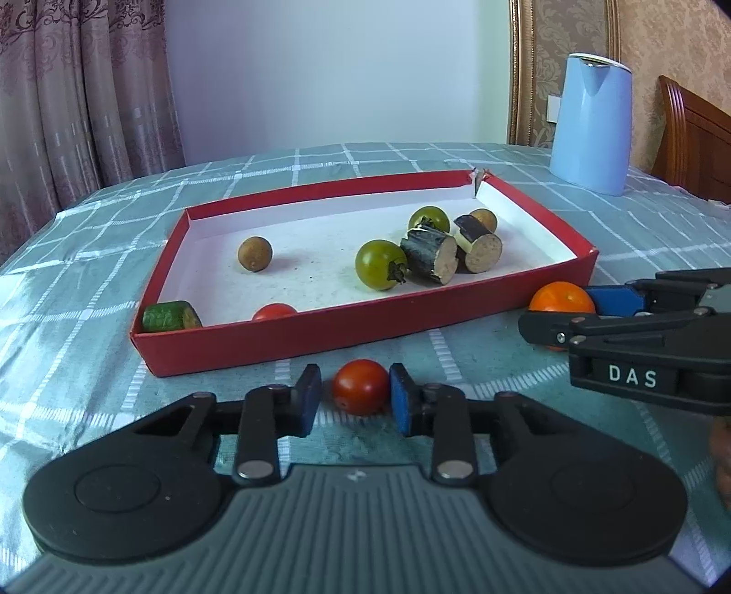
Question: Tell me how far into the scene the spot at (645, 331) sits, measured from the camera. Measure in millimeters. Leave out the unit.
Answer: 93

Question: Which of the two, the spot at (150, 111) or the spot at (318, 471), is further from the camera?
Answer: spot at (150, 111)

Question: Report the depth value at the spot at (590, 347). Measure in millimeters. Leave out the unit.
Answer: 105

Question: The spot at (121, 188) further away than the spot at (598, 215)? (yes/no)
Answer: Yes

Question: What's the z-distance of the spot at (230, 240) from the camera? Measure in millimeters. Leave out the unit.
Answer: 299

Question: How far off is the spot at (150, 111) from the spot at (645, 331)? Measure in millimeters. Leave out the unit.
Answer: 1419

